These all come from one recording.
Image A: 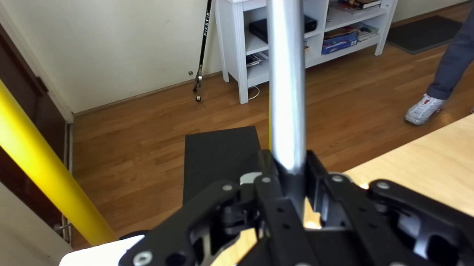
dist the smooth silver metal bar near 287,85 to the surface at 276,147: 0.035 m
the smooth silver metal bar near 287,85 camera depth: 0.145 m
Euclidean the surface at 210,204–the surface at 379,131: 1.552 m
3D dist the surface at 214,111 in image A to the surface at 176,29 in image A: 0.550 m
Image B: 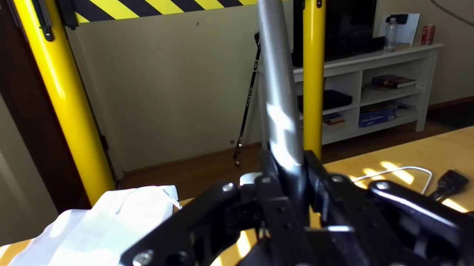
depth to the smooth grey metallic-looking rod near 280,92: 0.148 m
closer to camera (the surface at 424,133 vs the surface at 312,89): the surface at 312,89
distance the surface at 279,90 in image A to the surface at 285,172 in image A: 0.046 m
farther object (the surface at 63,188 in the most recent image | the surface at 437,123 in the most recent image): the surface at 437,123 in the most recent image
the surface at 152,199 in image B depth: 0.291 m
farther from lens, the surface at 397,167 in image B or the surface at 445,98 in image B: the surface at 445,98 in image B
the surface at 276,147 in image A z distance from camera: 0.151 m
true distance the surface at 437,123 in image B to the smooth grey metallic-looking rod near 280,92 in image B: 2.431 m
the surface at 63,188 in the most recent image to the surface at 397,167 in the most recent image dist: 1.144 m
